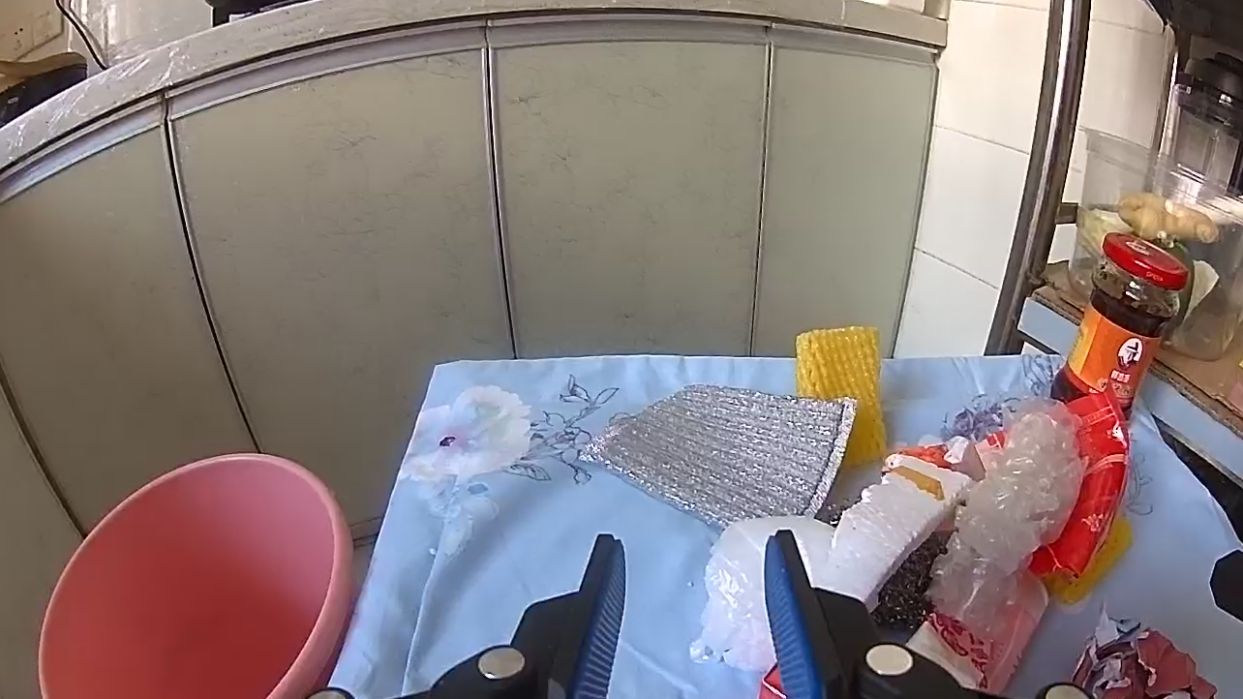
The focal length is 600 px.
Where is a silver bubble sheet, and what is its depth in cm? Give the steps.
Pixel: (732, 454)
Edge pixels: (590, 444), (837, 467)
Apparent span = √((837 − 590)² + (467 − 444)²) = 248 px
Actual span ≈ 13.3 cm
Distance = focal length × actual span ÷ apparent span = 600 × 13.3 ÷ 248 = 32.2 cm
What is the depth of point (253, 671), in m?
0.328
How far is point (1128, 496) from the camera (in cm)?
31.1
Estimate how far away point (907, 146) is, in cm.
95.2
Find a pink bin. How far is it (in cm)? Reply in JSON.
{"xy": [210, 621], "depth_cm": 29.8}
